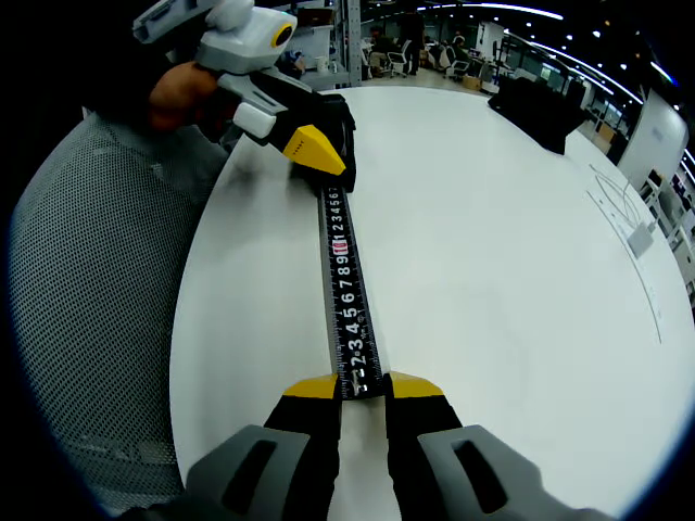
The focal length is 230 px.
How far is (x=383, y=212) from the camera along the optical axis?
0.196 meters

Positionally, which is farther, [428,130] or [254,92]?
[428,130]

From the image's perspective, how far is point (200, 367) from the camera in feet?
0.416

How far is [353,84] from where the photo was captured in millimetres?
776

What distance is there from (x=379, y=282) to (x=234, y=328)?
10.9 centimetres

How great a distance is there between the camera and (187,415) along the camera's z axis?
106mm

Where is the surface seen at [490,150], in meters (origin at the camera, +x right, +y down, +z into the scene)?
(0.197, -0.173, 0.267)

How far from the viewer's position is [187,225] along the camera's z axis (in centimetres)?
21.2

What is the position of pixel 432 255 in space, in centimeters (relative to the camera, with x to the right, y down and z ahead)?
(5.8, -0.9, 17.0)

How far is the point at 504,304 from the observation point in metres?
0.145

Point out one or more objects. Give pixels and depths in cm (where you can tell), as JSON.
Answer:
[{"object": "grey mesh chair", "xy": [109, 326]}, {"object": "case", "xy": [335, 113], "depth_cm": 15.9}]

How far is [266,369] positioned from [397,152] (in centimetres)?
26.1

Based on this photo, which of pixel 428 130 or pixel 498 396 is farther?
pixel 428 130

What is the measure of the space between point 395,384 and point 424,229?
0.131 metres

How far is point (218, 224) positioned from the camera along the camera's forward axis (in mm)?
201

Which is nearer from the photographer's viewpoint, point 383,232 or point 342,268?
point 342,268

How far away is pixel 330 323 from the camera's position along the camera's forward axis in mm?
140

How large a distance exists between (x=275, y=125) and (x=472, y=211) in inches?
7.39
